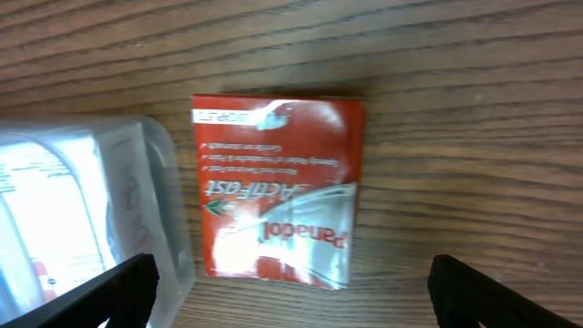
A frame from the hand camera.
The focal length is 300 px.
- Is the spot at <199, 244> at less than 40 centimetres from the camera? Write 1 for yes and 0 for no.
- 1
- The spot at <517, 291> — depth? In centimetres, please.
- Approximately 15.7 centimetres.
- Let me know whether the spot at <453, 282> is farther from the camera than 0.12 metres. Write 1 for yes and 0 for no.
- 0
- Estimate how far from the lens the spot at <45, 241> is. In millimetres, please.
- Close to 138 millimetres.
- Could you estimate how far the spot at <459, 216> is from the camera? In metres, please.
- Roughly 0.149 metres from the viewpoint.
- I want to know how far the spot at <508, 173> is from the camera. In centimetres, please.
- 13.9 centimetres, roughly.
